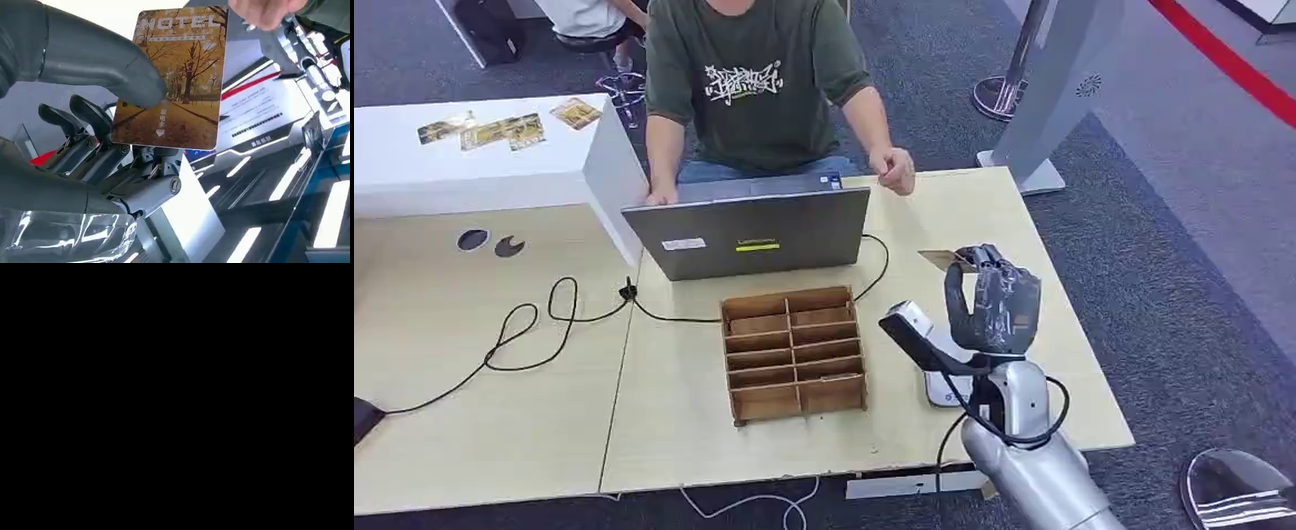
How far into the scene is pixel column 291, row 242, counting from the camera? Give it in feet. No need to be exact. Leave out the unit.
9
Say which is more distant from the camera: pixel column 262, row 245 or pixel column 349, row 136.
pixel column 349, row 136
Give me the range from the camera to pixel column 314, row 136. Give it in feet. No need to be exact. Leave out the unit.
16
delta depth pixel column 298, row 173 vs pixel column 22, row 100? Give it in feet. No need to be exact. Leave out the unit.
8
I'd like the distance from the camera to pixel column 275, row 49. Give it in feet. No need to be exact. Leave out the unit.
11
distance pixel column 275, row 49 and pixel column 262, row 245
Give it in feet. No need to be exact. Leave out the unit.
9
